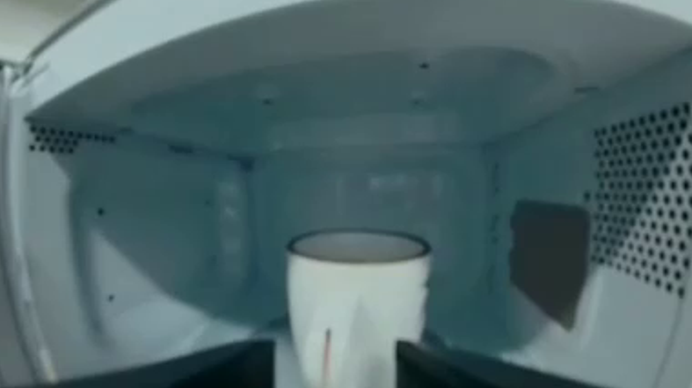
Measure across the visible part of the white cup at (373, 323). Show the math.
Real size: about 6.9 cm
Endpoints: (290, 323), (423, 323)
Size in the image = 423 - 290 = 133 px
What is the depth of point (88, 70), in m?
0.078
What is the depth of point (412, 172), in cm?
30.1
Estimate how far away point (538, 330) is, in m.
0.156
